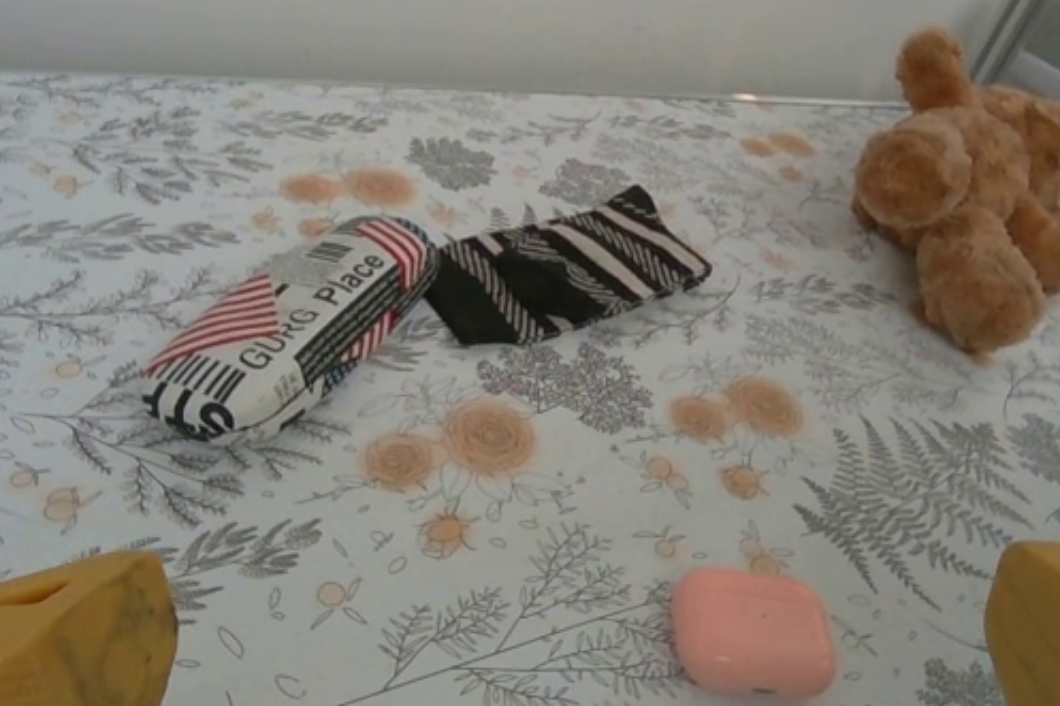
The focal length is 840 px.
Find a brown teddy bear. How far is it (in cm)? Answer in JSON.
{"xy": [943, 175], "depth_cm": 47.1}
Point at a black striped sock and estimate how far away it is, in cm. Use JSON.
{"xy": [521, 286], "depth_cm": 44.3}
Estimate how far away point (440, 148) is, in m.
0.551
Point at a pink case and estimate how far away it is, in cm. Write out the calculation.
Position in the image: (753, 630)
Edges: (675, 627), (831, 636)
Size in the image = sqrt((831 - 675)**2 + (636 - 627)**2) = 156 px
Physical size ~ 5.8 cm
Depth = focal length * physical size / size in the image = 840 * 5.8 / 156 = 31.2 cm
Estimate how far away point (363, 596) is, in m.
0.296
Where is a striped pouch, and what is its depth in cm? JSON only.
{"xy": [276, 346], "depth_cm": 33.2}
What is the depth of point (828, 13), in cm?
79.6
